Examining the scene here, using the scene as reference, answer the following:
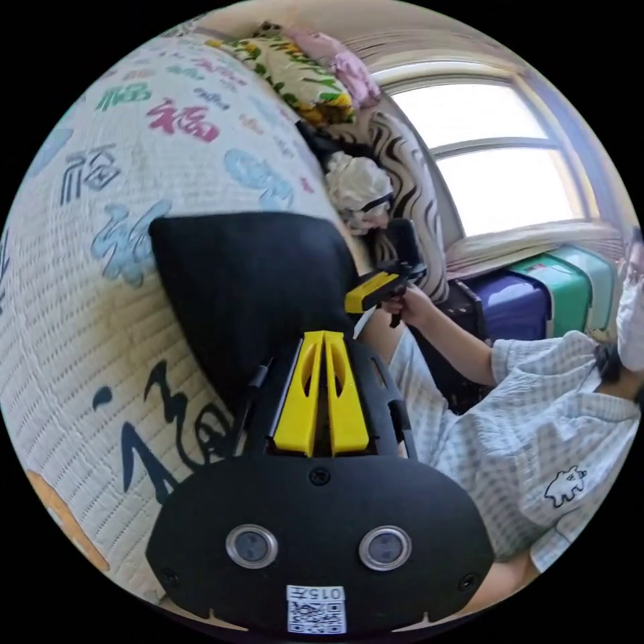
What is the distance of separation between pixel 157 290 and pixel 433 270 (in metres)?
0.732

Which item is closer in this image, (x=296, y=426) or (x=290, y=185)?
(x=296, y=426)

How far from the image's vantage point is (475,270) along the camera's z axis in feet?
2.591

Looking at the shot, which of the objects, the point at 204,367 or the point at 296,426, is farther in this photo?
the point at 204,367

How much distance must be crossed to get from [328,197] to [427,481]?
596 millimetres

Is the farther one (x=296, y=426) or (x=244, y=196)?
(x=244, y=196)

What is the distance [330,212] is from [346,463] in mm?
521

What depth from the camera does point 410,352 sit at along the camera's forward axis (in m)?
0.432

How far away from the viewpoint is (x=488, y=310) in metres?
0.602

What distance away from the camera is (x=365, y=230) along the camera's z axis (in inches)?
22.09

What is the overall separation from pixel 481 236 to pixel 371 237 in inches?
34.12

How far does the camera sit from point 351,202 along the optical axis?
1.591 ft

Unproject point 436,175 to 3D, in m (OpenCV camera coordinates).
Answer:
(0.701, -0.960, 0.815)

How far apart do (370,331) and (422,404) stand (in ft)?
0.781

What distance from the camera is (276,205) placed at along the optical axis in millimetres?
243

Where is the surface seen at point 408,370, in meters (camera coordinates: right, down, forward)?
(0.191, 0.093, 0.395)

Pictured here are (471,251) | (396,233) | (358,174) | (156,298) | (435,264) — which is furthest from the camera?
(471,251)

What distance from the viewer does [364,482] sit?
0.043 m

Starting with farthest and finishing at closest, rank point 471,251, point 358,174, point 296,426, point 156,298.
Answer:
point 471,251, point 358,174, point 156,298, point 296,426

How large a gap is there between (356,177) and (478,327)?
0.670 meters

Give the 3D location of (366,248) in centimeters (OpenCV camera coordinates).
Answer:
(15.8, -30.0, 65.7)

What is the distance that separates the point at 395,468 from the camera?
0.046m

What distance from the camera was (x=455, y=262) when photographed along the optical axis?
2.900ft
